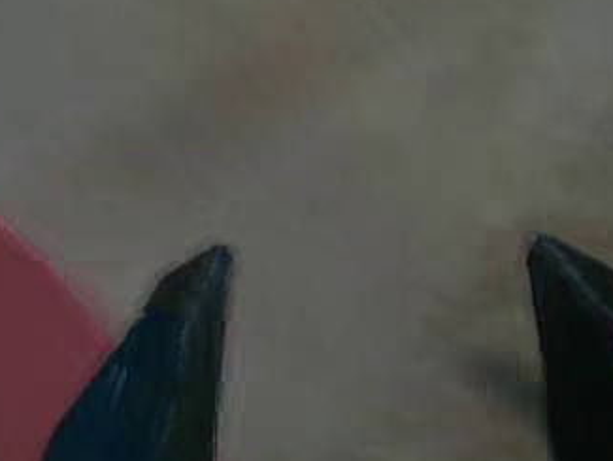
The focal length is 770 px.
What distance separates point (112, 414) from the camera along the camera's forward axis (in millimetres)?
71

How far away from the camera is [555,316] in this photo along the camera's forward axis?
9.3 cm

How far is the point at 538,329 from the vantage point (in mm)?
102

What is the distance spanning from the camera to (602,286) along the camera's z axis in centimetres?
8.7

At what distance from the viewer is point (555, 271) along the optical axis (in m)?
0.094

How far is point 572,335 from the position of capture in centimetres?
8.7

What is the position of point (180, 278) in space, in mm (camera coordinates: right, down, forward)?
(-15, 6, 93)

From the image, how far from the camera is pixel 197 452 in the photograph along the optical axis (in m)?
0.082

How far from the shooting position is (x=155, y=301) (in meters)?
0.085

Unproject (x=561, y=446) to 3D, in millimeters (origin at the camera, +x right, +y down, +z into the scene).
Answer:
(30, 25, 91)

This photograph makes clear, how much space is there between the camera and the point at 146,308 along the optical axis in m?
0.082
